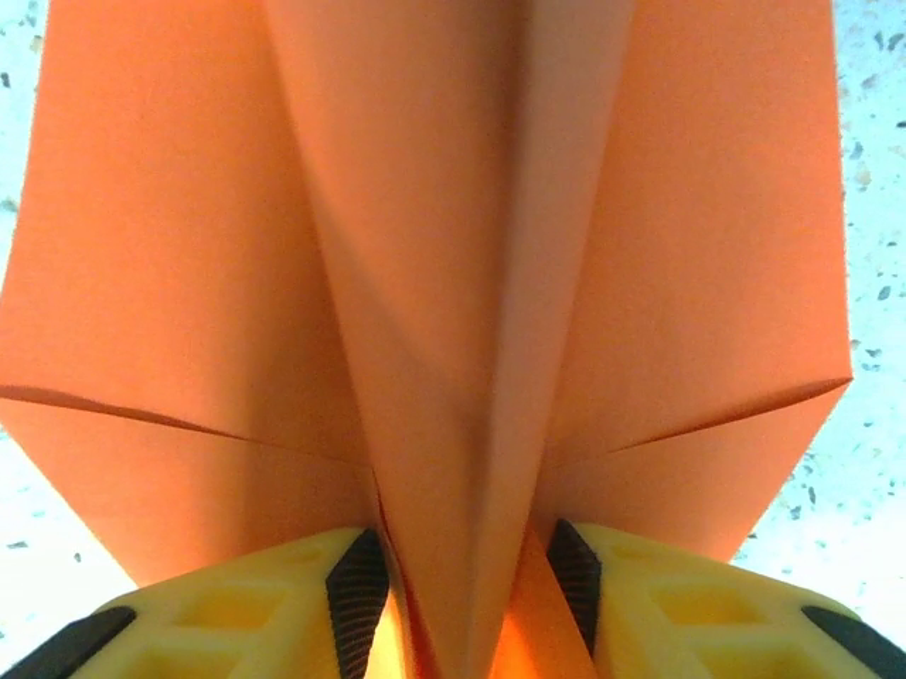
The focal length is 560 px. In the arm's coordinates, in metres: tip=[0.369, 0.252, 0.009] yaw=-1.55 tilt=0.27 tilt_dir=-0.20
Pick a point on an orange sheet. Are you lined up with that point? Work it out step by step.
Orange sheet: pixel (479, 269)
Where the gripper would land: (463, 550)
Error right in the image: about 0.002 m
Error up in the image: about 0.047 m
Image right, in the arm's axes = (cos(yaw), sin(yaw)) = (cos(-1.55), sin(-1.55)) = (0.021, -1.000)
Image up, in the arm's axes = (-sin(yaw), cos(yaw)) = (1.000, 0.021)
Move = error right * image right + error up * image up = 0.002 * (0.021, -1.000) + 0.047 * (1.000, 0.021) = (0.047, -0.001) m
Goal = tip + move = (0.369, 0.252) + (0.047, -0.001) = (0.416, 0.251) m
Length of the move = sqrt(0.047^2 + (-0.001)^2) = 0.047 m
Lined up (within 0.02 m)? 0.047 >= 0.02, so no
